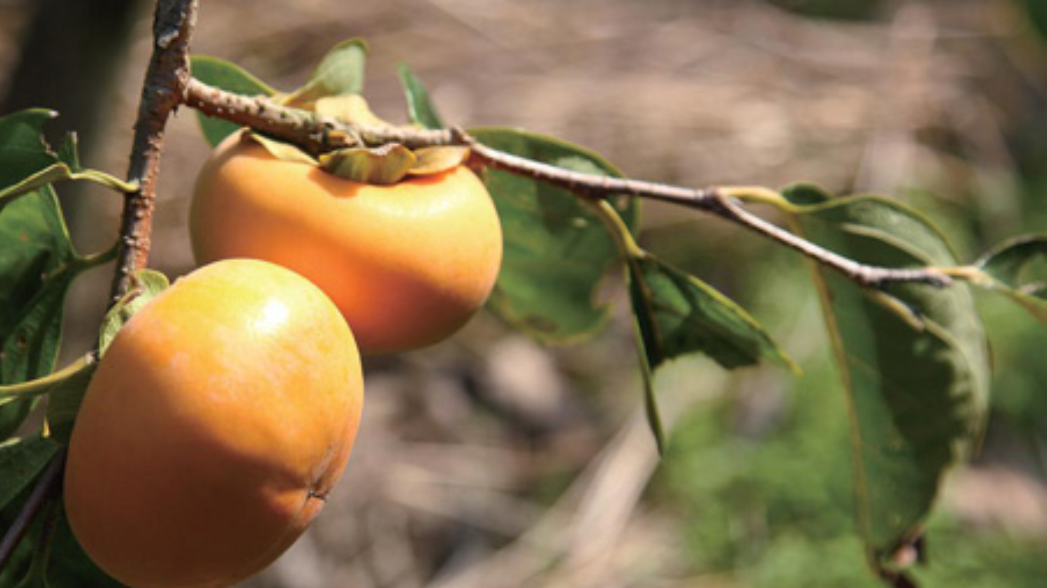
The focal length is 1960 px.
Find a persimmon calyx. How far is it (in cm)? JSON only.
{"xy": [371, 160], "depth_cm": 42.4}
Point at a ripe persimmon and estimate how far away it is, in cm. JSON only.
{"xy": [214, 429], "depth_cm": 37.4}
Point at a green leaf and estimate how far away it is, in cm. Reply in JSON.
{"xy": [899, 364], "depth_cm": 51.1}
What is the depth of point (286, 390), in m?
0.381
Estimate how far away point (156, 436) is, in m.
0.373
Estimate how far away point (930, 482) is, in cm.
52.0
